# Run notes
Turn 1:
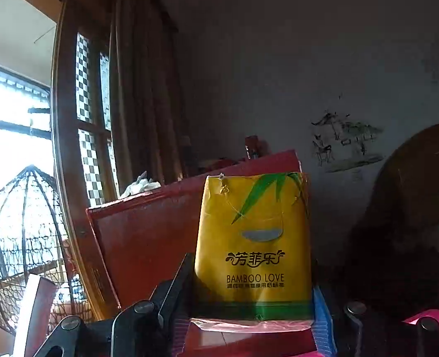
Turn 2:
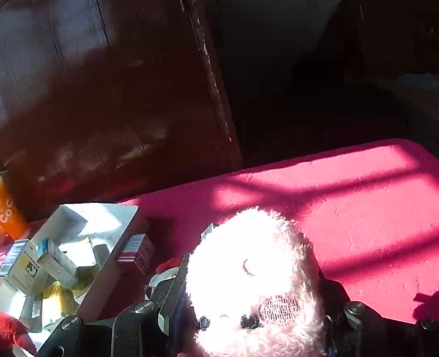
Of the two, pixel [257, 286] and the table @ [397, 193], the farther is the table @ [397, 193].
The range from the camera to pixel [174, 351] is 6.9 centimetres.
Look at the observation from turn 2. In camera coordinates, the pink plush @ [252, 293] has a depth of 7.4 centimetres.
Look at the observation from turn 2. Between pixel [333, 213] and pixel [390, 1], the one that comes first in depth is pixel [333, 213].
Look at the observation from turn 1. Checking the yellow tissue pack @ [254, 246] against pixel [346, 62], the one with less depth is the yellow tissue pack @ [254, 246].
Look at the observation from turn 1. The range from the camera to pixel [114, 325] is 6.6 centimetres.
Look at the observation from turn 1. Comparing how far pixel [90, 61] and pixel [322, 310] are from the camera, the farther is pixel [90, 61].
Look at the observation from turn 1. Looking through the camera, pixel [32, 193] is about 103.2 centimetres away.
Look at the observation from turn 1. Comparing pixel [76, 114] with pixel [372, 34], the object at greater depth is pixel [372, 34].
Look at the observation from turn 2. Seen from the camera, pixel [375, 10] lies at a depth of 117.1 centimetres.
